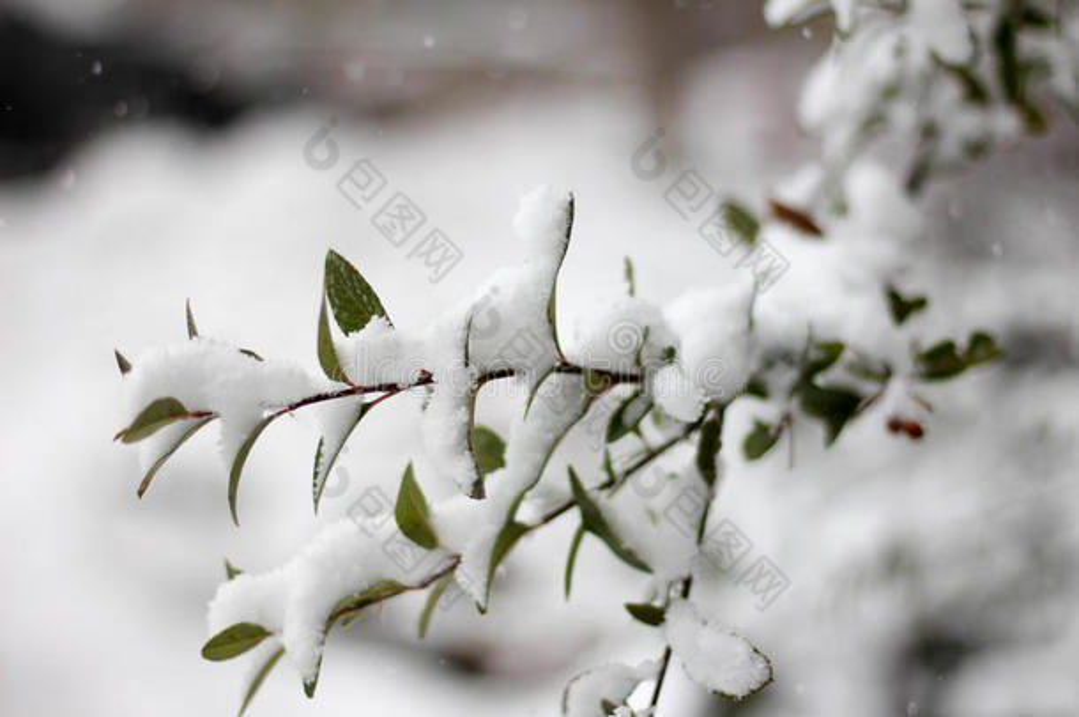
Guess the length of the green leaf located at (556,280).
Answer: 42mm
the depth at the green leaf located at (556,280)?
Answer: 372mm
